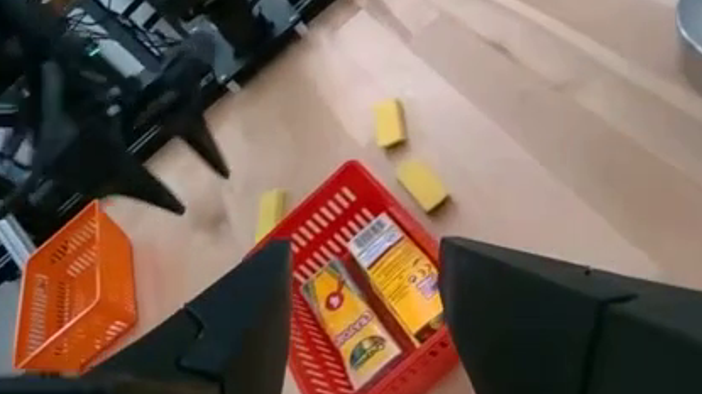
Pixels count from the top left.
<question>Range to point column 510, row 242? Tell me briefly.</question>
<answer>35.8 cm or so.</answer>
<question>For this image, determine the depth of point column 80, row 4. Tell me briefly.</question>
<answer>Its depth is about 160.9 cm.</answer>
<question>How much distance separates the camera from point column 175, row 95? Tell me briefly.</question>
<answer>Approximately 38.9 cm.</answer>
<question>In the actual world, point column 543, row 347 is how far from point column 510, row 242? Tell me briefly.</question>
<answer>It comes to 29.7 cm.</answer>
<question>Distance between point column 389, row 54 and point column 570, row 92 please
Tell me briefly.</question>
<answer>roughly 19.1 cm</answer>
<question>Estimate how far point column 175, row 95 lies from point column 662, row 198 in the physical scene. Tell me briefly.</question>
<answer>That's roughly 32.1 cm.</answer>
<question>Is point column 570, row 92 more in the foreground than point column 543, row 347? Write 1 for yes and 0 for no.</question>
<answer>0</answer>
